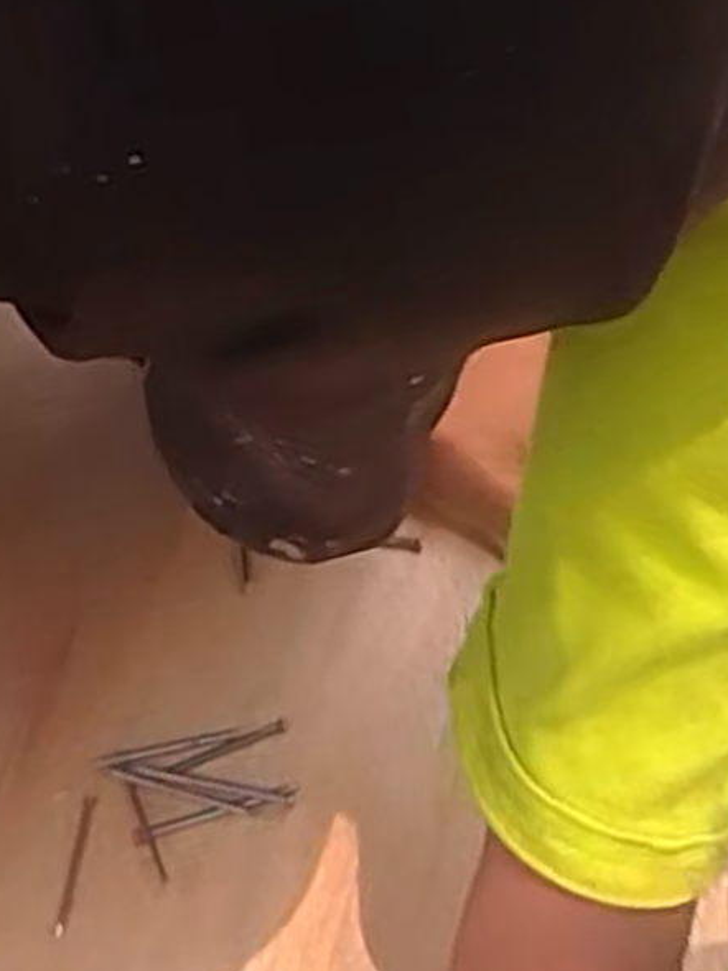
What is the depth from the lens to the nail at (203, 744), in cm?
41.3
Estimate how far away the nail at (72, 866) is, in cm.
39.1
